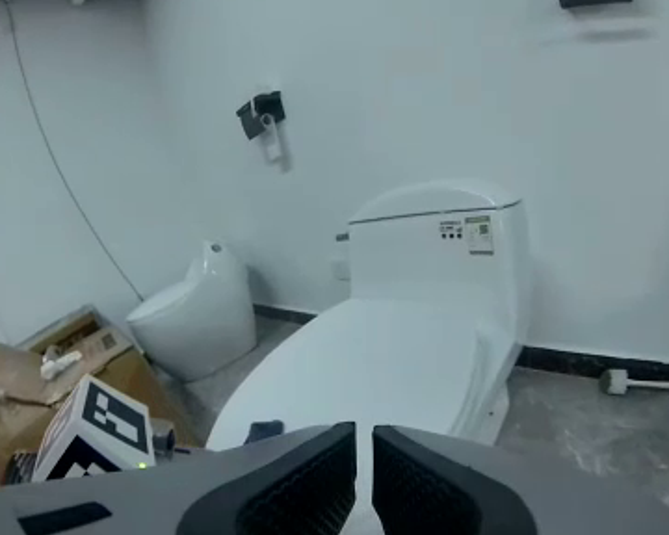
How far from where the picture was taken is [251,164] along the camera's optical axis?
1.285m

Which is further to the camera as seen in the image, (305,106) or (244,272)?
(244,272)

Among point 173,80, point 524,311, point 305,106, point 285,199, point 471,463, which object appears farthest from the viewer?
point 173,80

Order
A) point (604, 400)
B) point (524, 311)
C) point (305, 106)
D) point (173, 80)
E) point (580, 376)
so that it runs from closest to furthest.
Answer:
point (524, 311), point (604, 400), point (580, 376), point (305, 106), point (173, 80)

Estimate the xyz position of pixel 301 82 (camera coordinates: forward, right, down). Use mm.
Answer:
(923, -128, -667)

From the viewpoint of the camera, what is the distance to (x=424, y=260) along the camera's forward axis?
0.554 metres

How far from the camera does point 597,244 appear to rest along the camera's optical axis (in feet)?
1.717

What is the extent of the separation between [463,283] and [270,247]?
1.128 meters

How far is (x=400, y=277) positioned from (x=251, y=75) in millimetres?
1076

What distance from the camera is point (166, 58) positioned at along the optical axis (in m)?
1.416

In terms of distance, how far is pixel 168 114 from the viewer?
1635 mm

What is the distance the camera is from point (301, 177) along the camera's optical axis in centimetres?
111.4

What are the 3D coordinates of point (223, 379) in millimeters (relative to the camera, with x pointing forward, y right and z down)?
(1284, -554, 543)

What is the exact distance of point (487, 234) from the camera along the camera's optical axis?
1.451ft

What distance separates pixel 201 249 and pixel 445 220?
4.094 ft

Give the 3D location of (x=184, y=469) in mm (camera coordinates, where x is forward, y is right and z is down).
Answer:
(62, -43, 54)

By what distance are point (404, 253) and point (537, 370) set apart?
0.640 meters

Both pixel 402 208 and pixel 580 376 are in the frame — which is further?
pixel 580 376

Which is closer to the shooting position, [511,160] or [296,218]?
[511,160]

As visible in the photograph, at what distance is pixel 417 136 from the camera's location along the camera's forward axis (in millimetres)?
748

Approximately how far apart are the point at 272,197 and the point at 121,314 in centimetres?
122.6

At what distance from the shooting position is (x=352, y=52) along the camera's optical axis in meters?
0.762

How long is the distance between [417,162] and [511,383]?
2.464ft
